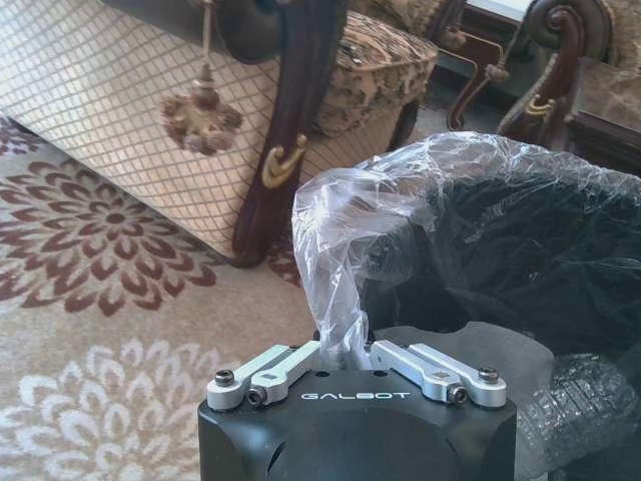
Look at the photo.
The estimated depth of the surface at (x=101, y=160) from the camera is 85.4 centimetres.
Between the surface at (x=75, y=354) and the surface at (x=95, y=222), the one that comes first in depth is the surface at (x=75, y=354).
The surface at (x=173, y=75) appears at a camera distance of 70.8 centimetres.
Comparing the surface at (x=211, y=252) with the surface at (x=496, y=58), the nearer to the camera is the surface at (x=211, y=252).
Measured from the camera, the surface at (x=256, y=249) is 82.9 centimetres away.
